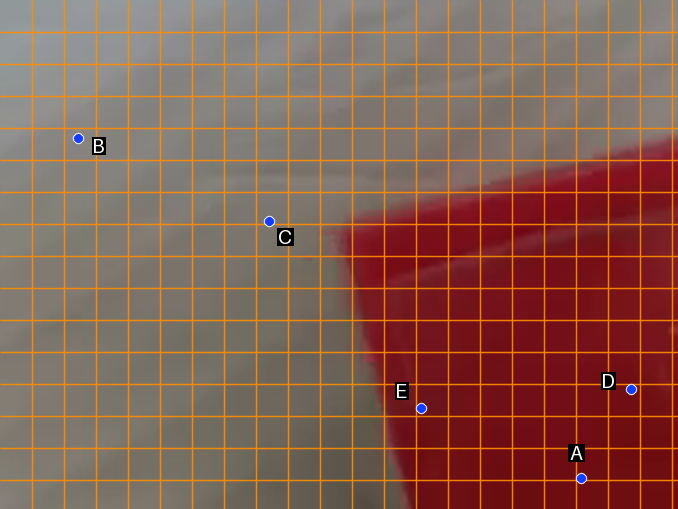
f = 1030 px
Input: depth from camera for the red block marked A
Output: Approximately 8.7 centimeters.
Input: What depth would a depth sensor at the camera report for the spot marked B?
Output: Approximately 10.6 centimeters.
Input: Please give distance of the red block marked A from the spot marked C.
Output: Approximately 4.0 centimeters.
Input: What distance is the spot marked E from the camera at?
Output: Approximately 8.8 centimeters.
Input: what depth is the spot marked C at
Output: Approximately 10.4 centimeters.
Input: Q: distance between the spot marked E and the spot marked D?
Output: Approximately 1.8 centimeters.
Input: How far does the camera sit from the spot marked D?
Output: Approximately 8.6 centimeters.
